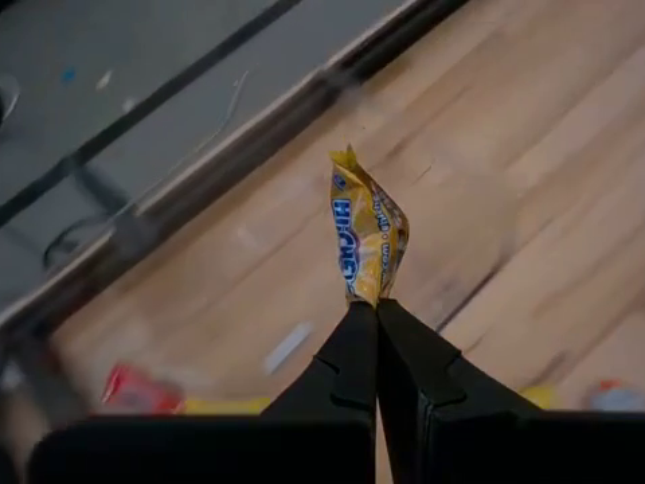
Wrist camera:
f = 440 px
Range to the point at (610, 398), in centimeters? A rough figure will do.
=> 24 cm
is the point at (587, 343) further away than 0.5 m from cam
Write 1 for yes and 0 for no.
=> 0
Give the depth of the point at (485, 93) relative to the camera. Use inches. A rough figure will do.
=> 13 in
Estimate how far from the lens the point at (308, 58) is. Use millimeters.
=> 1496 mm
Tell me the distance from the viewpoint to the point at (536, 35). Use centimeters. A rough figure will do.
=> 35 cm
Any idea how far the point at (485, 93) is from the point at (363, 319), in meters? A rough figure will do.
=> 0.30 m
